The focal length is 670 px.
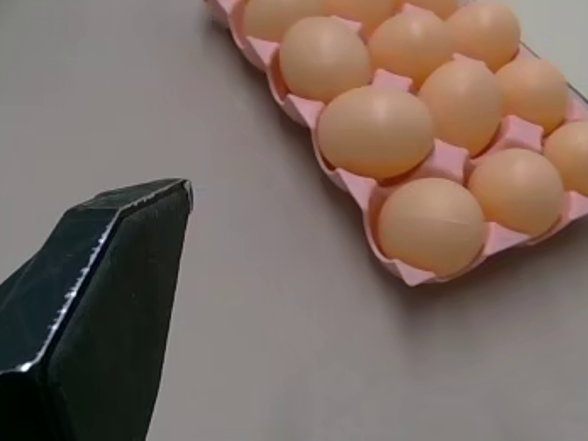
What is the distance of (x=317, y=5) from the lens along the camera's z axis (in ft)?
1.11

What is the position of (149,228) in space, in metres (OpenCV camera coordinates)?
(-0.018, 0.001, 0.085)

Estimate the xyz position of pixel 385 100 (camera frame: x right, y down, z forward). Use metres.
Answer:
(0.038, -0.050, 0.272)

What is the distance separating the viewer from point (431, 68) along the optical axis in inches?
12.23

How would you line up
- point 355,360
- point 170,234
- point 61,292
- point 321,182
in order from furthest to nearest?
point 321,182
point 355,360
point 170,234
point 61,292

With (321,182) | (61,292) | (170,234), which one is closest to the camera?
(61,292)

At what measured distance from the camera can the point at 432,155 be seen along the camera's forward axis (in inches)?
10.85

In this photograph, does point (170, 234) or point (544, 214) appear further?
point (544, 214)

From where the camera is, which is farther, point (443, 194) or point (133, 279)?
point (443, 194)

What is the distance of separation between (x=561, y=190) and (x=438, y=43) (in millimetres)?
98

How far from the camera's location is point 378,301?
26.7 cm

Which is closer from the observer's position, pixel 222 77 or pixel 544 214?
pixel 544 214

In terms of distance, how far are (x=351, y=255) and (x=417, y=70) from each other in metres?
0.10

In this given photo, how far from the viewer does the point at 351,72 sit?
11.57 inches

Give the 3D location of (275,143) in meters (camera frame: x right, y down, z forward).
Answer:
(-0.009, -0.038, 0.328)

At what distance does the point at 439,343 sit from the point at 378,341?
0.02 meters

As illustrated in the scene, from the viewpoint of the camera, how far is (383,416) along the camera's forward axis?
0.23 meters

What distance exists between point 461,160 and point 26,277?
234 mm

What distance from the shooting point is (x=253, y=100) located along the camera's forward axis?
0.35 metres

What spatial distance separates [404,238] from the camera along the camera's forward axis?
24.8 cm

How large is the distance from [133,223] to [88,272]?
0.01 meters

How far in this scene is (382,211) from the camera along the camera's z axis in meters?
0.26

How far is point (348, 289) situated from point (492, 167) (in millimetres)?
78
